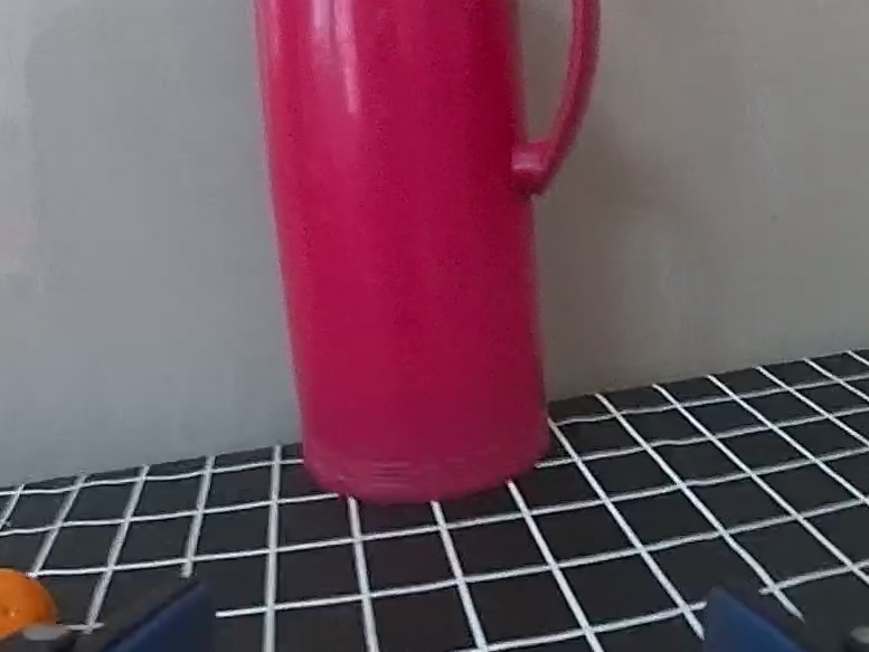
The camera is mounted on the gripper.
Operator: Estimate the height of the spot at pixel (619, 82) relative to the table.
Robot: 18.4 cm
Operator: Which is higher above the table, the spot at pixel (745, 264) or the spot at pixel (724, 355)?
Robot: the spot at pixel (745, 264)
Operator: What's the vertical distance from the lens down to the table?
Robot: 18.6 cm
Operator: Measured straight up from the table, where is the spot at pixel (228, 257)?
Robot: 10.5 cm
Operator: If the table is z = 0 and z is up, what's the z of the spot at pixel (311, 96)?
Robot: 18.9 cm
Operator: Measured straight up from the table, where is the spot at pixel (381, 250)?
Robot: 11.7 cm
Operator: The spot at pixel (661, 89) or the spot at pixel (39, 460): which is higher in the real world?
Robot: the spot at pixel (661, 89)
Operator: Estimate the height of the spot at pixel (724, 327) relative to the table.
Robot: 2.3 cm
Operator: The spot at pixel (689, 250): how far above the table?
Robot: 7.6 cm
